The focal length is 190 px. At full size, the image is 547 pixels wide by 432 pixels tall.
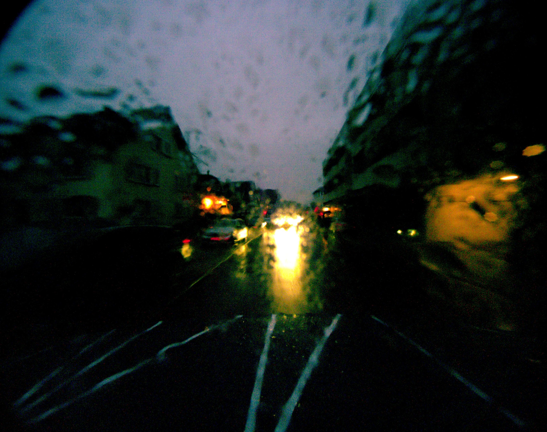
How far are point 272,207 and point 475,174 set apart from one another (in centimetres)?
6073

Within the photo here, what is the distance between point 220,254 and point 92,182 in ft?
29.8

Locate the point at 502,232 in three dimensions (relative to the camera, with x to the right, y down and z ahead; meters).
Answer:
(11.39, 0.74, 9.59)

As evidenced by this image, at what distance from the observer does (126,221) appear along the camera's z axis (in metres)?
12.1

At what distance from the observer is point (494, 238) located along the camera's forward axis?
31.6ft

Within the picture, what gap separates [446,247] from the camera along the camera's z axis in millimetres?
9709

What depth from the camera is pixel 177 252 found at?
4.29 m

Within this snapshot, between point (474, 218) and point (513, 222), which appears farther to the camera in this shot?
point (474, 218)

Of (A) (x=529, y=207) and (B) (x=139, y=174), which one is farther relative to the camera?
(B) (x=139, y=174)

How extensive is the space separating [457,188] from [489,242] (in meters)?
3.18

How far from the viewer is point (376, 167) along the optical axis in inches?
474

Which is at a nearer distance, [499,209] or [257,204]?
[499,209]

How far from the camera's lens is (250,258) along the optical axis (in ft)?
26.0

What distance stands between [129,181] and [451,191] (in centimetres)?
1832

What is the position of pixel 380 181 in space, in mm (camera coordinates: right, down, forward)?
(6299, -2181, 11447)

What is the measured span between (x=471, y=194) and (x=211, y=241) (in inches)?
524

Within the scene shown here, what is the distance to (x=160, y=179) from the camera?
1509 cm

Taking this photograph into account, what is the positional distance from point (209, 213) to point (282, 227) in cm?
1240

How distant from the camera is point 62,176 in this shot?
11.6 meters

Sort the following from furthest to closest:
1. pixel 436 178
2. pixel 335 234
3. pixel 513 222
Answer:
pixel 335 234 → pixel 436 178 → pixel 513 222

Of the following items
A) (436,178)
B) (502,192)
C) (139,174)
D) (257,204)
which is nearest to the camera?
(436,178)

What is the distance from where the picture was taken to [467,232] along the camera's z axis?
980cm

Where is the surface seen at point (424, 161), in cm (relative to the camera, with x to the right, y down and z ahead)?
(589, -223, 756)
